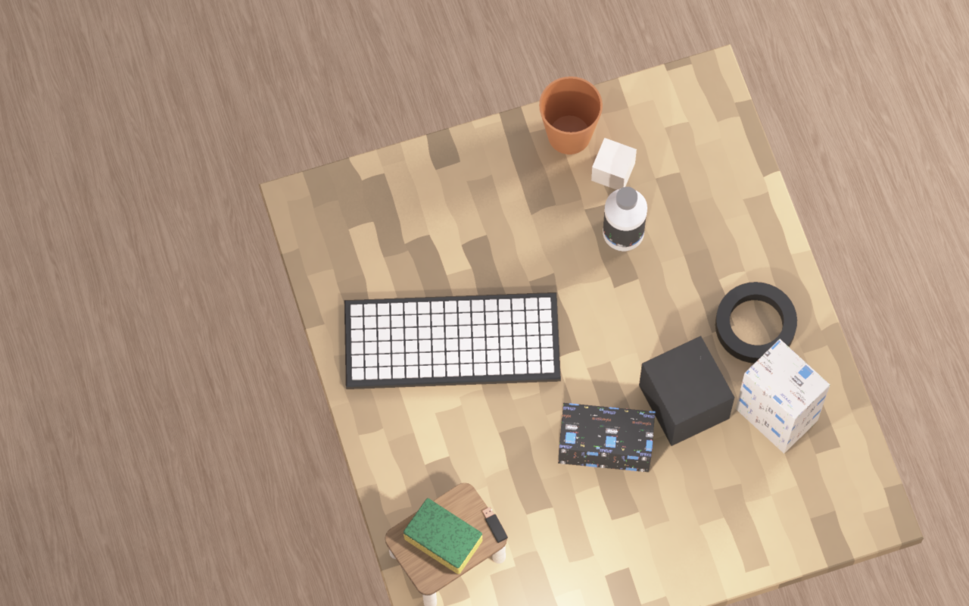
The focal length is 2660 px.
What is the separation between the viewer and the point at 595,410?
11.942ft

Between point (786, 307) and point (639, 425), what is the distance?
0.289 m

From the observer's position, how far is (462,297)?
3.760m

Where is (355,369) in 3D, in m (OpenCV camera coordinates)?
(-0.181, 0.093, 3.721)

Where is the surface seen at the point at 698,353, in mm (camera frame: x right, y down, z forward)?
(293, 69, 3640)

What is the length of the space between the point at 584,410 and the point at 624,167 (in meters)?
0.376

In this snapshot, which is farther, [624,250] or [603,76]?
[603,76]

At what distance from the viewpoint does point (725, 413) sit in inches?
144.50

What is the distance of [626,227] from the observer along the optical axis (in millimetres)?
3715

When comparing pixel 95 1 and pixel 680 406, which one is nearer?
pixel 680 406

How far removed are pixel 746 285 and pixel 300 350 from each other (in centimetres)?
112.6

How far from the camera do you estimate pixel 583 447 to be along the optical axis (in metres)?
3.622

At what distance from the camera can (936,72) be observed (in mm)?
4811

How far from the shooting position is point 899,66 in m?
4.816

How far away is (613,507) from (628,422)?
12.4 centimetres

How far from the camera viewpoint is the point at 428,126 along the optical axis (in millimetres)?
4783

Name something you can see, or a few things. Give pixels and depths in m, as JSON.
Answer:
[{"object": "bottle", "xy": [624, 219], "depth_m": 3.705}]

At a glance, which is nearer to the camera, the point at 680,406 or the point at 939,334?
the point at 680,406
